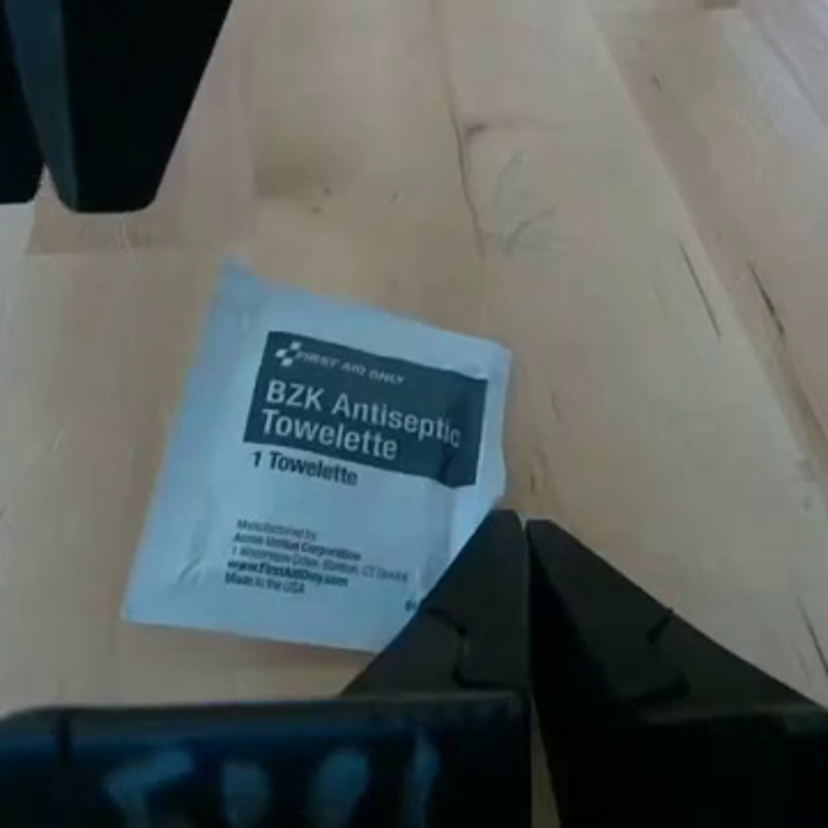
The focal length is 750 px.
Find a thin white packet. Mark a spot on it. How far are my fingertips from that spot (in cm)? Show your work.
Where the fingertips would meet: at (533, 550), depth ≈ 11.0 cm
Thin white packet: at (332, 470), depth ≈ 10.8 cm
Forward = object depth - fingertip depth = 10.8 - 11.0 = -0.2 cm
Right of the fingertips ≈ -2.9 cm
Down from the fingertips ≈ -1.2 cm
Total distance = sqrt(forward^2 + right^2 + down^2) = sqrt((-0.2)^2 + (-2.9)^2 + (-1.2)^2) = 3.1 cm
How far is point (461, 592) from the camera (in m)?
0.080
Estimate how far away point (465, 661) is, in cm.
6.5
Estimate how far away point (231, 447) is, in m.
0.107
